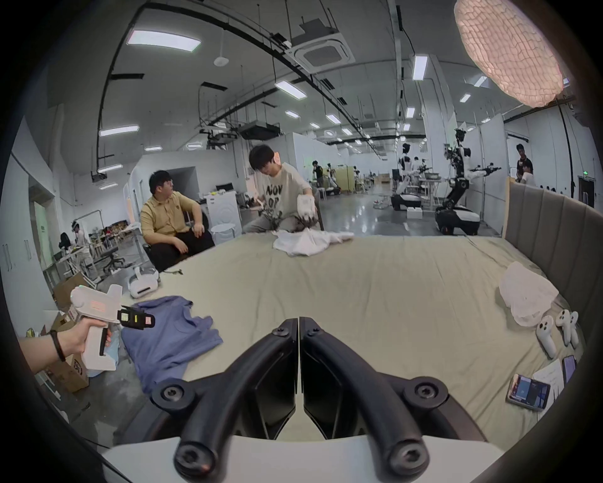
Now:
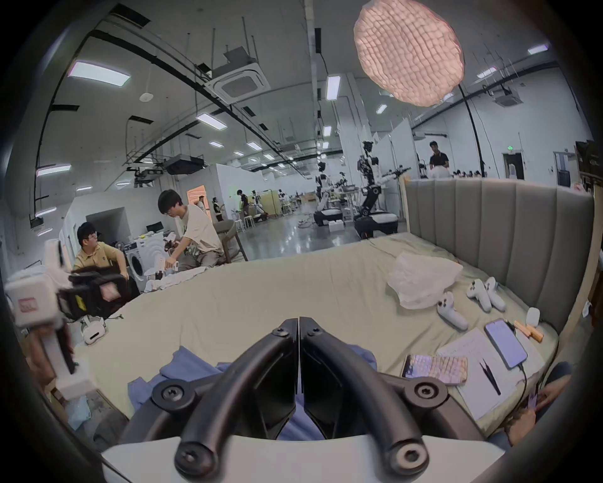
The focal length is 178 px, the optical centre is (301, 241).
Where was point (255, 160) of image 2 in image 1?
[331, 133]
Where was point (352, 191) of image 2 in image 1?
[434, 180]
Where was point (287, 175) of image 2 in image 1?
[361, 153]
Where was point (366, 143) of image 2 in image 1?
[458, 132]
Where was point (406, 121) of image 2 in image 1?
[499, 116]
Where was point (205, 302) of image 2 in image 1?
[290, 272]
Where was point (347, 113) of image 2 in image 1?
[433, 97]
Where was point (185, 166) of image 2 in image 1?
[261, 132]
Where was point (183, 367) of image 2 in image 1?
hidden
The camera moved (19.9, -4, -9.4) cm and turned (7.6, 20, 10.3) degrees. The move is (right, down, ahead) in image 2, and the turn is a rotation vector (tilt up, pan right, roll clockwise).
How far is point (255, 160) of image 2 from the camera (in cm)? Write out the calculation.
In image 1: (331, 133)
Lens distortion: too large to triangulate
Depth by eye: about 740.2 cm
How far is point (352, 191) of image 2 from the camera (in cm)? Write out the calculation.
In image 1: (434, 180)
Lens distortion: too large to triangulate
Depth by eye: about 407.7 cm
